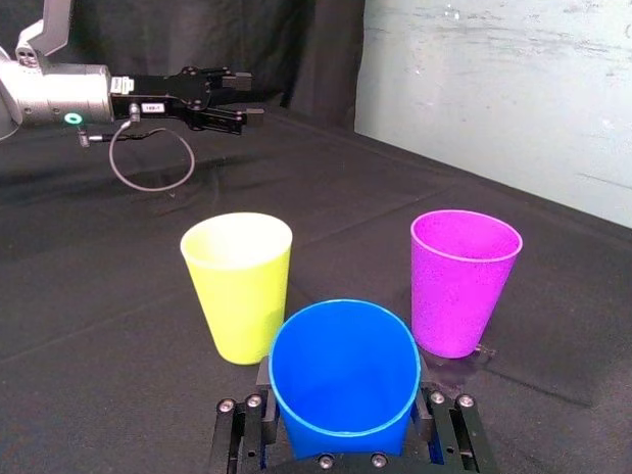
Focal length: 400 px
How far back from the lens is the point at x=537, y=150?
~71.8 centimetres.

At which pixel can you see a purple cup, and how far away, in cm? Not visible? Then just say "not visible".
x=464, y=281, 21.9 centimetres

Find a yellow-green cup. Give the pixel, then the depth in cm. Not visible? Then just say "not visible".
x=237, y=283, 21.1 centimetres

